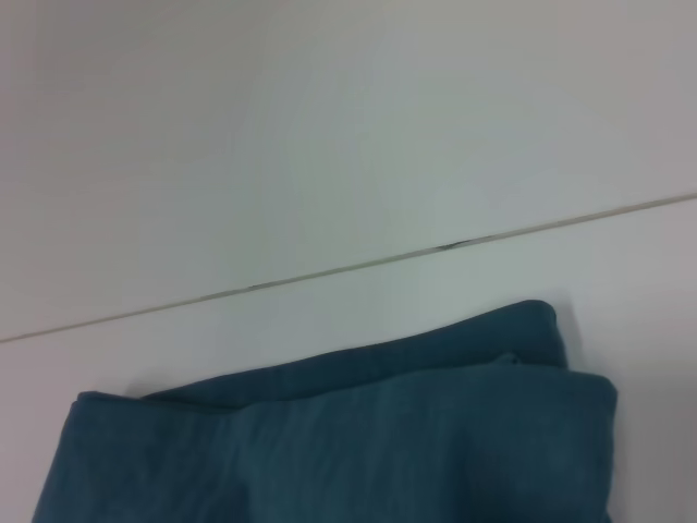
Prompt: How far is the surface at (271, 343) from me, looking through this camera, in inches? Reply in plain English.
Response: The estimated depth of the surface at (271, 343) from the camera is 13.2in.

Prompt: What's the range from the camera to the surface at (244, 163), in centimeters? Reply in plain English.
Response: The estimated depth of the surface at (244, 163) from the camera is 42.9cm.

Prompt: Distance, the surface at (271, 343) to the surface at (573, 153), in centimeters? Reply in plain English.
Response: The 3D distance between the surface at (271, 343) and the surface at (573, 153) comes to 17.6cm.

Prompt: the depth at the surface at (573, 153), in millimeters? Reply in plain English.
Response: The depth of the surface at (573, 153) is 320mm.

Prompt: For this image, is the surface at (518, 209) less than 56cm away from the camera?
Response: Yes.

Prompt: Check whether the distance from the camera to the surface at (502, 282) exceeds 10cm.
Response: Yes.

